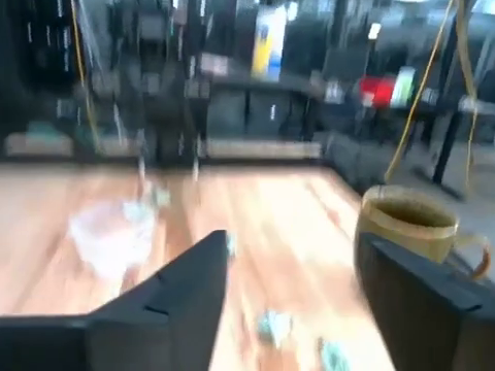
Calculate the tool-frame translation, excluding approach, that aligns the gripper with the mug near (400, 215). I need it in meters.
Aligning the claw with the mug near (400, 215) in the gripper's frame takes 0.153 meters right and 0.121 meters down.
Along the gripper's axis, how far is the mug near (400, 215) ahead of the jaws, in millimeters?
In the gripper's forward direction, the gap from the tips to the mug near (400, 215) measures 274 millimeters.
